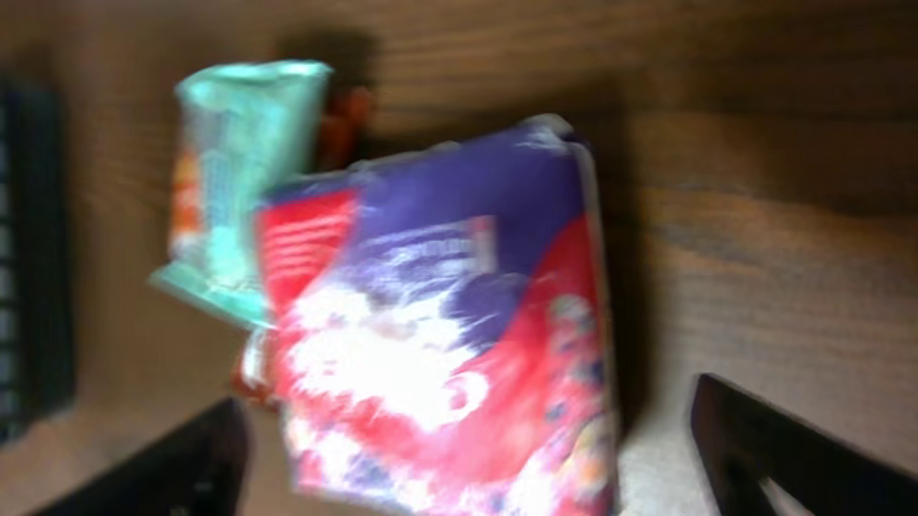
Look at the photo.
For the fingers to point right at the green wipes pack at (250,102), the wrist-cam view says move up.
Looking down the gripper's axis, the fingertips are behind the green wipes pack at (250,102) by 0.12 m.
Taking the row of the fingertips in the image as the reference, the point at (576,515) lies below it.
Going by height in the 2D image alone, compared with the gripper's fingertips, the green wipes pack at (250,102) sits higher.
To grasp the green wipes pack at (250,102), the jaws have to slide left.
